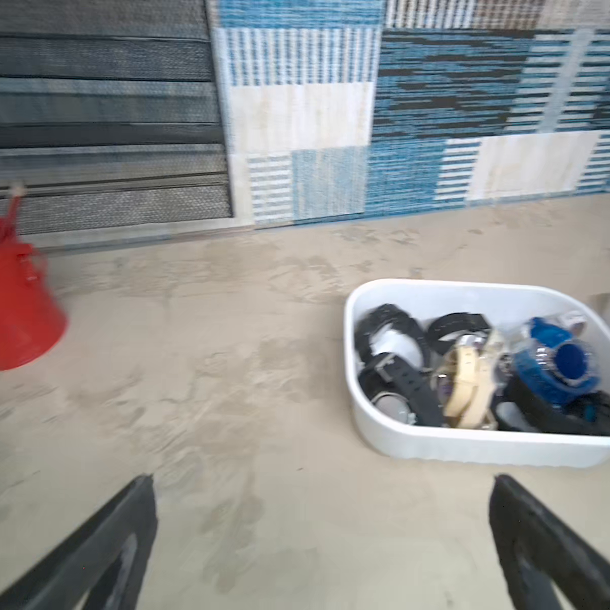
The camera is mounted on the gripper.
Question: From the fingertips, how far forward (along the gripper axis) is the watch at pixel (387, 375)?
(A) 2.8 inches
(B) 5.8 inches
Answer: B

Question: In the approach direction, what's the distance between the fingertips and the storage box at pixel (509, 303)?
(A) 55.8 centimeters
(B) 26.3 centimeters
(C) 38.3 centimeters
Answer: B

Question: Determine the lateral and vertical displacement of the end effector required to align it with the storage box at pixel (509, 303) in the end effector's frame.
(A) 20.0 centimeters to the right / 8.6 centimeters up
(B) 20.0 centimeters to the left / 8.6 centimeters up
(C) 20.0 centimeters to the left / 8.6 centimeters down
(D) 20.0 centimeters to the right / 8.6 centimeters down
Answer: D

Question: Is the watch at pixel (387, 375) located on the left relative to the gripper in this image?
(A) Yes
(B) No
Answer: B

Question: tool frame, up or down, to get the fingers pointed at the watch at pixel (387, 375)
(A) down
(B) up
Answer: A

